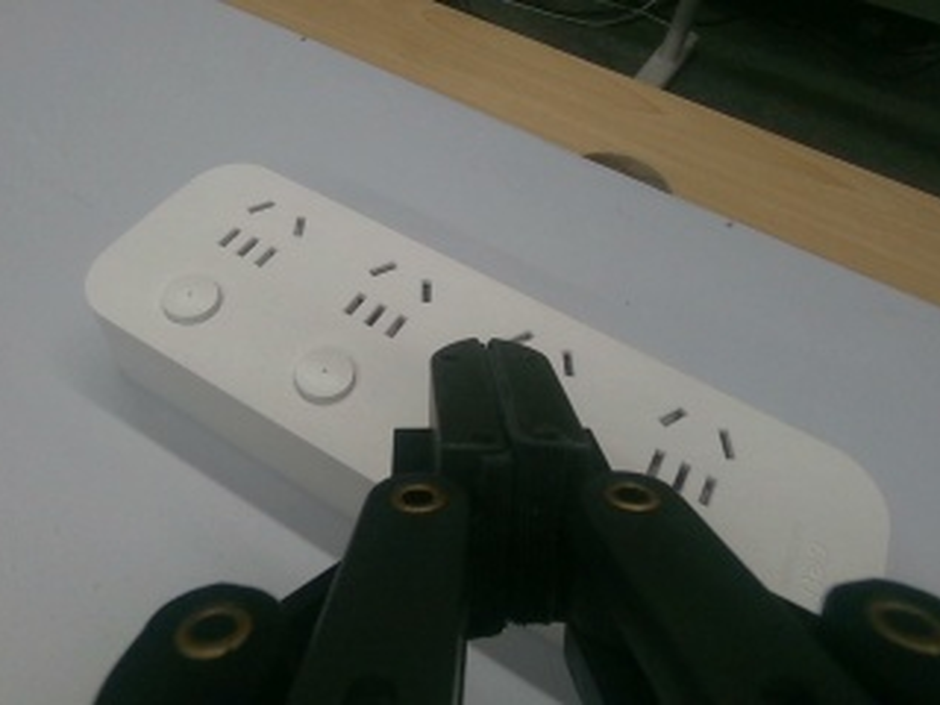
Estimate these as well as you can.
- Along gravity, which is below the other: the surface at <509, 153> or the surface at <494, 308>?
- The surface at <509, 153> is lower.
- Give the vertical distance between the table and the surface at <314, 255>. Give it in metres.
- Its height is 0.032 m.
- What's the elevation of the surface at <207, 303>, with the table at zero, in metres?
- Its height is 0.034 m.
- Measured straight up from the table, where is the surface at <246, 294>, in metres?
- It's 0.032 m up.
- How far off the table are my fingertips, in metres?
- I'd estimate 0.068 m.
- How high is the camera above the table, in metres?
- It's 0.164 m up.
